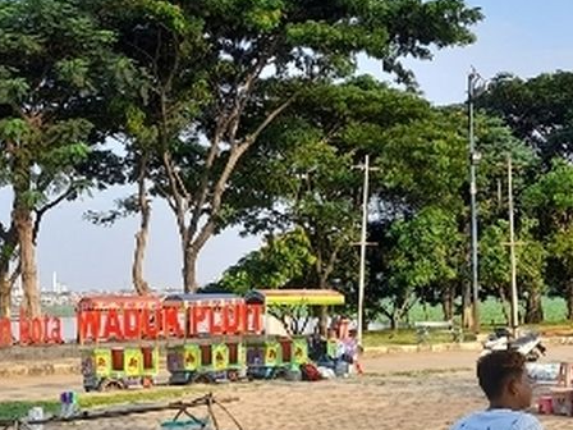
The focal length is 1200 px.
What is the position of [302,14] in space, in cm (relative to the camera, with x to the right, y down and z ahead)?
(41, -520, 3137)

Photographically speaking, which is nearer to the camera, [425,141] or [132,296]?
[132,296]

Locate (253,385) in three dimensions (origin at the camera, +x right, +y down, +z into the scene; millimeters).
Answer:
(-626, 3252, 22918)

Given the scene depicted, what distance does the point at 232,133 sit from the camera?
109 ft

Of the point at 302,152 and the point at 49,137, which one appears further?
the point at 302,152

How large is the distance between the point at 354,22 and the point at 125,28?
19.4 ft

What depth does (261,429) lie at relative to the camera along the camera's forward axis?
15.2 meters

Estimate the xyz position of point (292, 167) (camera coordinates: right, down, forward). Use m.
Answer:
(0.17, -1.46, 36.73)

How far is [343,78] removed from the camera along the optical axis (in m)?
33.6

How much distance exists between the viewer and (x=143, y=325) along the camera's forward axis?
82.9ft

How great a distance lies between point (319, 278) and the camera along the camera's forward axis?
42.3 metres

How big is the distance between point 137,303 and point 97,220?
10839 millimetres

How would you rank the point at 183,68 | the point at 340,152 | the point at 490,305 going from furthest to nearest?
the point at 490,305
the point at 340,152
the point at 183,68

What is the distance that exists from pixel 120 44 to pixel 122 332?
8748 mm

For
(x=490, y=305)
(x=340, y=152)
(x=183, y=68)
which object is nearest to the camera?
(x=183, y=68)

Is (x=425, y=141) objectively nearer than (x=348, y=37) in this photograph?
No

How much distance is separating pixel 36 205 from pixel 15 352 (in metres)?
3.58

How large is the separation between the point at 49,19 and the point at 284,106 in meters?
8.04

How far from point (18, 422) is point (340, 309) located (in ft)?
128

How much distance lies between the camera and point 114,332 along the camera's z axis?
25124 millimetres

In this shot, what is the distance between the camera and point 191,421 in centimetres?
902

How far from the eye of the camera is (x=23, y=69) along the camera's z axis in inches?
1150

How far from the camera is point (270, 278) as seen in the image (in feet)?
136
